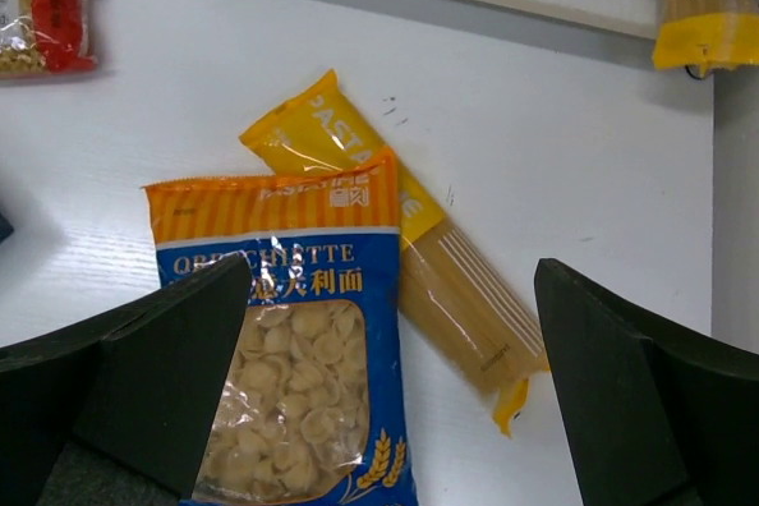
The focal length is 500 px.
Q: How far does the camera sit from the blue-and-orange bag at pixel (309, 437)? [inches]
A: 12.7
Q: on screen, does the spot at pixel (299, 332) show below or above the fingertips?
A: below
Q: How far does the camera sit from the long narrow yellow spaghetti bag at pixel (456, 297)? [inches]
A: 14.1
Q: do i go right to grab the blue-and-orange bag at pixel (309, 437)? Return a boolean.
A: false
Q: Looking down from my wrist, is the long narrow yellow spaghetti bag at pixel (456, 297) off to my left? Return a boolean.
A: false
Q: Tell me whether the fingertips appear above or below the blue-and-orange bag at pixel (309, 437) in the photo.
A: above
